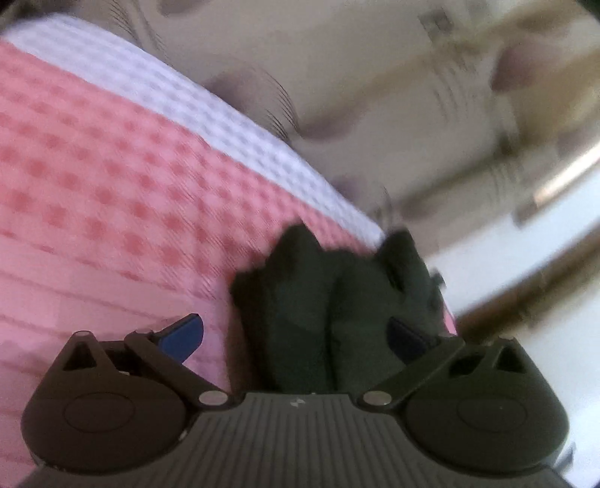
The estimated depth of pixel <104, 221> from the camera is 125 millimetres.
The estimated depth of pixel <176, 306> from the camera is 138 millimetres.
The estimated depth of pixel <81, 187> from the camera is 119 millimetres.
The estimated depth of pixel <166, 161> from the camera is 185 millimetres.
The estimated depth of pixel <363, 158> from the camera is 390 millimetres.
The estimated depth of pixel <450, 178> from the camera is 436 millimetres.
